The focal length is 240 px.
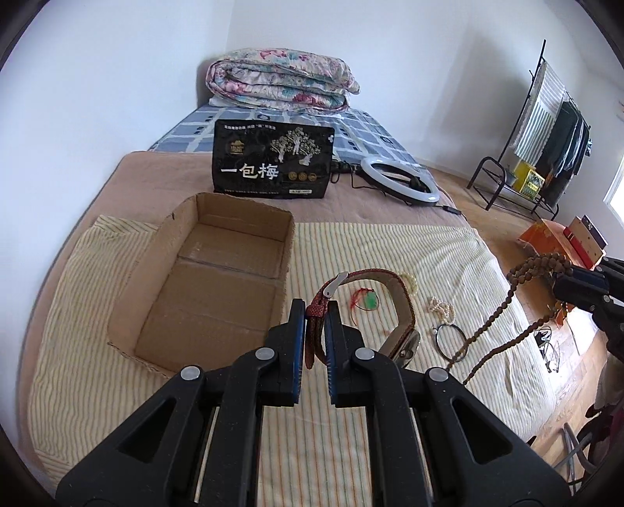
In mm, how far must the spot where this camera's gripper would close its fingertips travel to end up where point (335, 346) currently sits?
47

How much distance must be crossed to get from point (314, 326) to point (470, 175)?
2530 mm

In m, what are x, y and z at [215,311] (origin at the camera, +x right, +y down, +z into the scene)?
(-0.122, 0.081, 0.276)

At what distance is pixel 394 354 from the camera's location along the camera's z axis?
107mm

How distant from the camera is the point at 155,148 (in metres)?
0.585

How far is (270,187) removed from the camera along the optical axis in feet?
1.518

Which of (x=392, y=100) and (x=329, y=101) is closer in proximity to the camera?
(x=329, y=101)

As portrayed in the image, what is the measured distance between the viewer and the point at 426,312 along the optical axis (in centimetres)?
34.8

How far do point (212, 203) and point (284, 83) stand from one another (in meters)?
0.923

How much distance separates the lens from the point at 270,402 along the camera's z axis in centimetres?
6.5

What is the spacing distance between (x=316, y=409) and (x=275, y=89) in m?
1.201

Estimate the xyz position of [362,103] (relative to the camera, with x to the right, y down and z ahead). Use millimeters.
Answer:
(350, -1013, 1470)

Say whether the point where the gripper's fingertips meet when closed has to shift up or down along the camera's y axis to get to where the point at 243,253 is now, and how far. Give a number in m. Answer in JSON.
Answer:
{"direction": "up", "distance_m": 0.024}

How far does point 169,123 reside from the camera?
0.703 meters

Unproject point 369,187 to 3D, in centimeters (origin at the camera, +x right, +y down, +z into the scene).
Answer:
(14.7, -15.1, 60.1)

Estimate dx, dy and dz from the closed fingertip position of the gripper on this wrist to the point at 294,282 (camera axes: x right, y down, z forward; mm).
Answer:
(-26, 17, 210)

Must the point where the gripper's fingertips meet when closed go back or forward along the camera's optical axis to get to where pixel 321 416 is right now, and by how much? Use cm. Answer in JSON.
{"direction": "forward", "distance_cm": 8.7}

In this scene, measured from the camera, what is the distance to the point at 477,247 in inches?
20.39

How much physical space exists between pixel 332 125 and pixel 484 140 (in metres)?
1.705

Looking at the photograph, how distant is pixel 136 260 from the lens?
0.291 meters

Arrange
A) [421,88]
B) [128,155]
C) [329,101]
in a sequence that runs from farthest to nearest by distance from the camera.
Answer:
[421,88]
[329,101]
[128,155]

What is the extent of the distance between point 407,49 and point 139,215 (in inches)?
71.79

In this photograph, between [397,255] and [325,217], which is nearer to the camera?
[397,255]

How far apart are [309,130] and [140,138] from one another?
1.706 ft

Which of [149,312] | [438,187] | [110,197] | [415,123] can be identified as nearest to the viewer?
[149,312]

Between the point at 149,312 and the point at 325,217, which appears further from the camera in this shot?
the point at 325,217

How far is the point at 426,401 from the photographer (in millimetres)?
58
